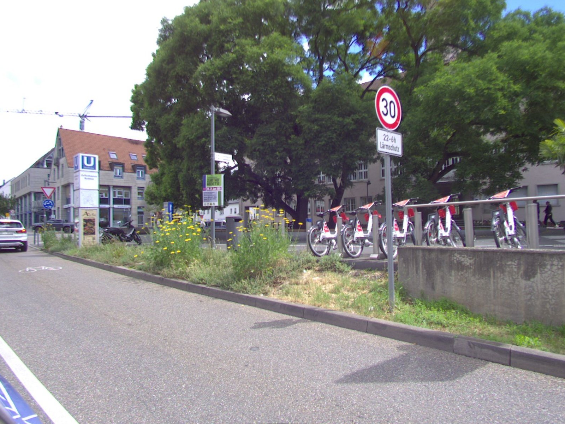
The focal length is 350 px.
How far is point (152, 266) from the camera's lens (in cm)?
937

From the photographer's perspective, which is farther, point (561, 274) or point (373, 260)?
point (373, 260)

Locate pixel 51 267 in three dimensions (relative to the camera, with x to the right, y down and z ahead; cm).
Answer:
(-733, 171, 1116)

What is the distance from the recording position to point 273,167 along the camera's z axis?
53.8 feet

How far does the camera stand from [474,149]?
14587 millimetres

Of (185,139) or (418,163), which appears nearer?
(185,139)

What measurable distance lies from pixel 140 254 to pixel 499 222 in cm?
926

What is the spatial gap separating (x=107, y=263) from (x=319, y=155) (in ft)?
33.1

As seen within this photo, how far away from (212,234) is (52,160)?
74.8 meters

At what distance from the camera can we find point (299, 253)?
721 centimetres

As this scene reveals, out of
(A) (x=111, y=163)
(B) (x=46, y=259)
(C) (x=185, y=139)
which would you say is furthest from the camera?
(A) (x=111, y=163)

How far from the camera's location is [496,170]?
16.2 m

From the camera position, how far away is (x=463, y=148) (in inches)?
561

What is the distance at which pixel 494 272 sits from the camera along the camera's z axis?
459 centimetres

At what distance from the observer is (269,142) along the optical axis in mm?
16007

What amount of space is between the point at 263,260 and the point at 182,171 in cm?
1319

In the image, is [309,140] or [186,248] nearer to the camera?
[186,248]

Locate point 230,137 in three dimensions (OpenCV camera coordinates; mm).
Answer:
(-2546, -3539, 17280)

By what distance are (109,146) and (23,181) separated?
2282cm

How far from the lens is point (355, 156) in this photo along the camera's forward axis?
622 inches

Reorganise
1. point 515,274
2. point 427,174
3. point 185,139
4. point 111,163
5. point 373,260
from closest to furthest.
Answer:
point 515,274
point 373,260
point 185,139
point 427,174
point 111,163

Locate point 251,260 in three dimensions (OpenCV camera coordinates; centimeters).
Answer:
(-56, 86, 646)

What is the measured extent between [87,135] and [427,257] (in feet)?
225
